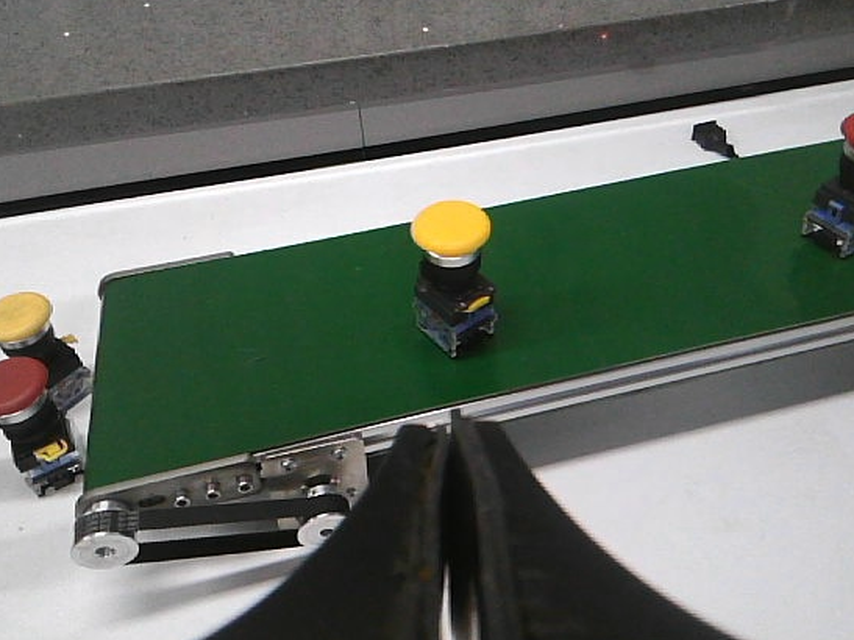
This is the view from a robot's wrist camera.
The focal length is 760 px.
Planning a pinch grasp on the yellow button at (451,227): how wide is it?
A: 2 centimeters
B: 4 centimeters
B
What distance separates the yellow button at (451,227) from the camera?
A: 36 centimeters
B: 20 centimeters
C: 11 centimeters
A
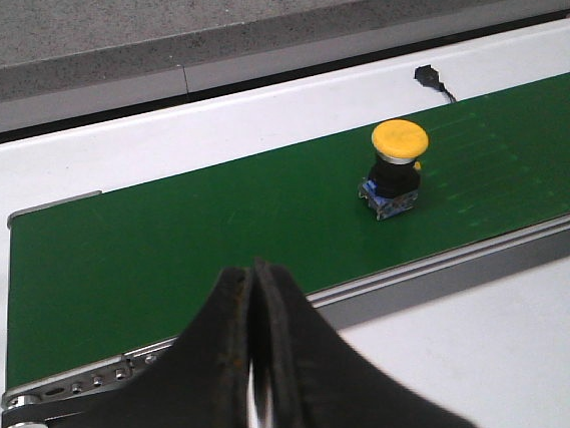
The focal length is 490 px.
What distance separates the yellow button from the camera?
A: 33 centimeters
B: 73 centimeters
A
